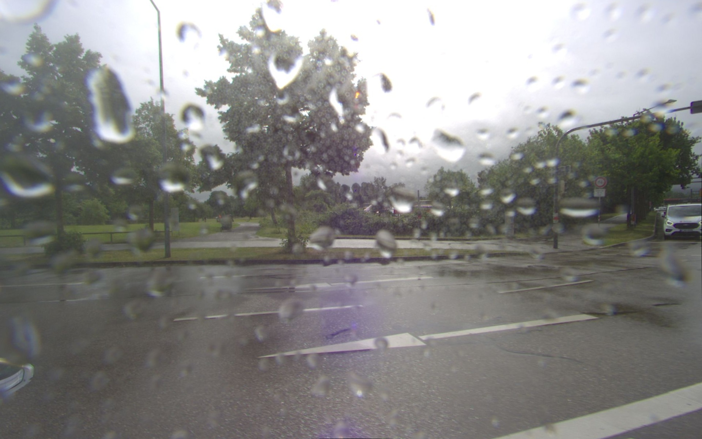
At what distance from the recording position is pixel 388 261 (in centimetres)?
1359

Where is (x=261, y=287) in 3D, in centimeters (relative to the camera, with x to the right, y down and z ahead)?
(-207, 135, 825)

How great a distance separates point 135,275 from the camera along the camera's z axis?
1059 centimetres

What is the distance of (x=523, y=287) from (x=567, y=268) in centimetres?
399

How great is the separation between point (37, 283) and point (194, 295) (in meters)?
5.11

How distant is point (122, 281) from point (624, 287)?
12074 mm

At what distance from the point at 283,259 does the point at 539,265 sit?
8896 mm

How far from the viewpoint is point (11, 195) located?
50.9ft

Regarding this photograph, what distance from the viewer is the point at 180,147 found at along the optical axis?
2346 cm

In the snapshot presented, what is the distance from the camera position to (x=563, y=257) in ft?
46.6

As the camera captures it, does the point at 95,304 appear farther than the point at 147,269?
No

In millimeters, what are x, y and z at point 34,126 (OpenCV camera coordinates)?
(-11763, -3558, 13338)

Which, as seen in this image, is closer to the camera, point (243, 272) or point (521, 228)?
point (243, 272)

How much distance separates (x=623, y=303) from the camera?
21.0 ft

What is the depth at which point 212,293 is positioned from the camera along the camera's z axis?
771cm

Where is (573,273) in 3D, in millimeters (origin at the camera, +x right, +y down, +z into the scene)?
(5948, 1222, 9626)

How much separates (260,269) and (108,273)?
448cm

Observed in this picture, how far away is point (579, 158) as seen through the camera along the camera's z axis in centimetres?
2703

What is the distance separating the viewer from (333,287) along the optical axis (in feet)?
27.0

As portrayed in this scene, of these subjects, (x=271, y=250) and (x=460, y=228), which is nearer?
(x=271, y=250)

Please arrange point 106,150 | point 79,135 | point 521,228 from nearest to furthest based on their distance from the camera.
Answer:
point 79,135 → point 106,150 → point 521,228

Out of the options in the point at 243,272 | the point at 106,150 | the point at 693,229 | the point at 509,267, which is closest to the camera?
the point at 243,272

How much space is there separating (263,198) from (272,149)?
2921cm
